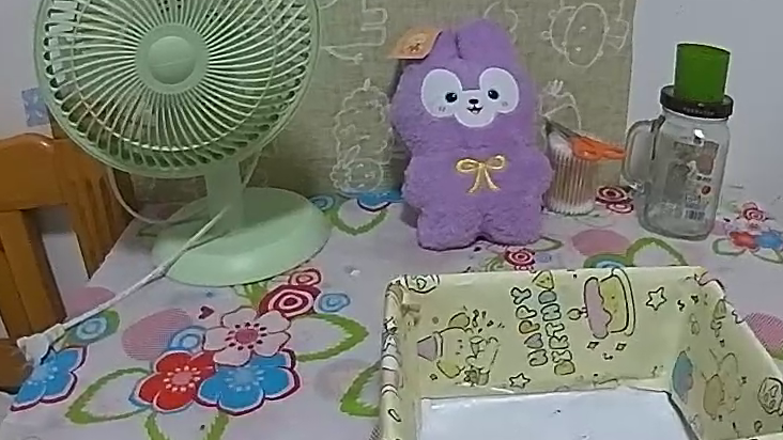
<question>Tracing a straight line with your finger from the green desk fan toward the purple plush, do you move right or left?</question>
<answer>right</answer>
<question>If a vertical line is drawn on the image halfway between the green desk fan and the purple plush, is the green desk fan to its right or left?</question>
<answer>left</answer>
